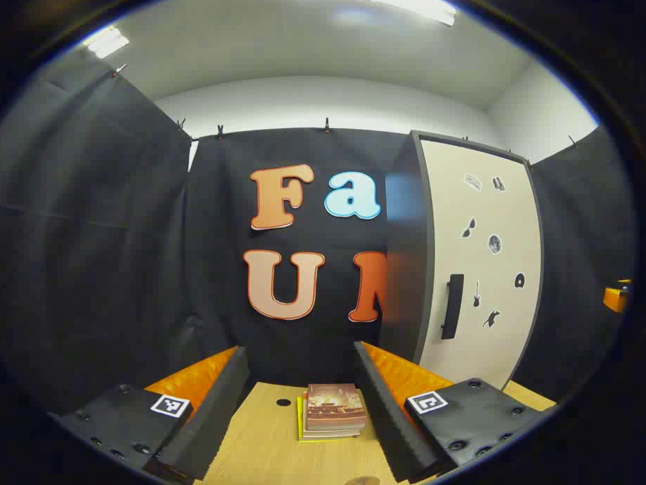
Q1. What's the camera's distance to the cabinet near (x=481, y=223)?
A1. About 399 mm

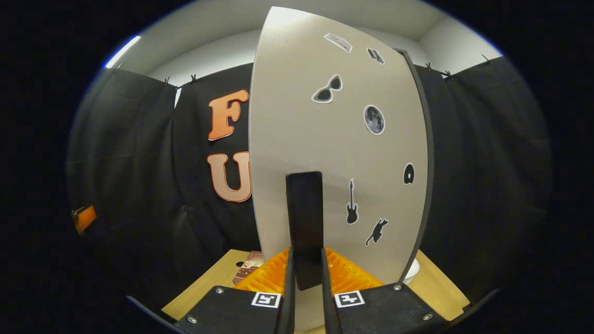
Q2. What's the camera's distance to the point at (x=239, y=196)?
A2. About 830 mm

